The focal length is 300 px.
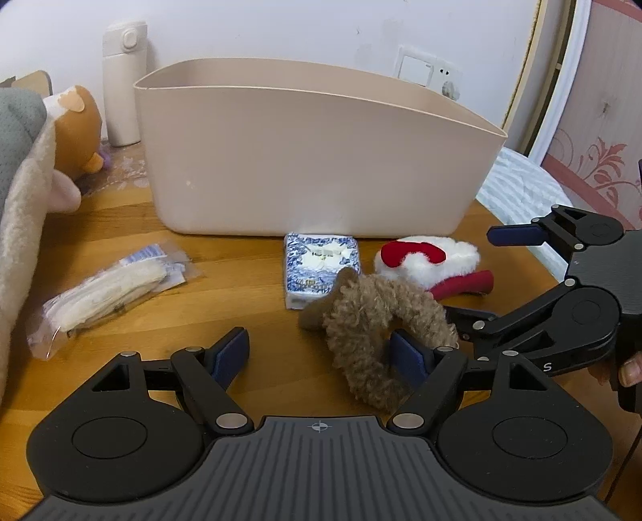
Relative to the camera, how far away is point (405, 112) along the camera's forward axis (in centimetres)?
15.9

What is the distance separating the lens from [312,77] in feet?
1.012

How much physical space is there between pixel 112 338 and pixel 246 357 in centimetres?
8.6

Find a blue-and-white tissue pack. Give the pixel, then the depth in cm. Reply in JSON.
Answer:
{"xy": [319, 273], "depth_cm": 19.0}

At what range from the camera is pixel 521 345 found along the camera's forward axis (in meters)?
0.123

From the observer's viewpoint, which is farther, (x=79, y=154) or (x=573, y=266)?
(x=79, y=154)

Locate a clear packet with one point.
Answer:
(108, 289)

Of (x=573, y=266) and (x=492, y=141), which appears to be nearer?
(x=573, y=266)

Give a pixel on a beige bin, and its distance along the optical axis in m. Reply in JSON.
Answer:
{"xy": [313, 160], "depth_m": 0.179}

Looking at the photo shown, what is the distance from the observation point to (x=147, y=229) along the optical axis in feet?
0.715

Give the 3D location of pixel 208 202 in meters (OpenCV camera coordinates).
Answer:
(-0.078, -0.042, 0.193)

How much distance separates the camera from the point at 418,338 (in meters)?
0.138

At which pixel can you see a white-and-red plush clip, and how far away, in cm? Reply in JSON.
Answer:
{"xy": [429, 261], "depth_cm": 16.3}

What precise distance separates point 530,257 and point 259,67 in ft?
1.275

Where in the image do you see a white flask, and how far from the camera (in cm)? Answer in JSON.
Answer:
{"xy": [122, 84], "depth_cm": 27.0}

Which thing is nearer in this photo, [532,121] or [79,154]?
[79,154]

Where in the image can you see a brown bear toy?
(76, 128)

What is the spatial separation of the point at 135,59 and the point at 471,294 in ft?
1.516

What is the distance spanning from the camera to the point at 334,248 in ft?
0.689

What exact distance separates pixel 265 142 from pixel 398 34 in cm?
45.2

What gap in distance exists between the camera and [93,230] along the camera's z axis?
8.08 inches

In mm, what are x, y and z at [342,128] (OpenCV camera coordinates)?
(12, -80, 163)

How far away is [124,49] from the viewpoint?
23.5cm
